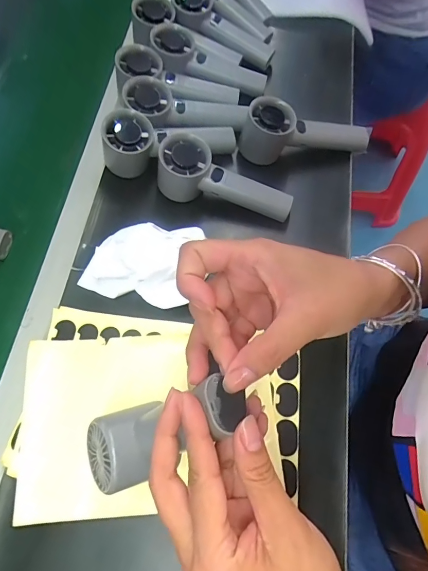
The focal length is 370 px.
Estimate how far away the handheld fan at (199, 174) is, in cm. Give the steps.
Opposite edges: (160, 144), (283, 222)
Actual size ≈ 16.4 cm
Apparent size = √((283 - 160)² + (222 - 144)²) = 146 px
Depth = focal length · actual size / apparent size = 370 · 16.4 / 146 = 41.6 cm
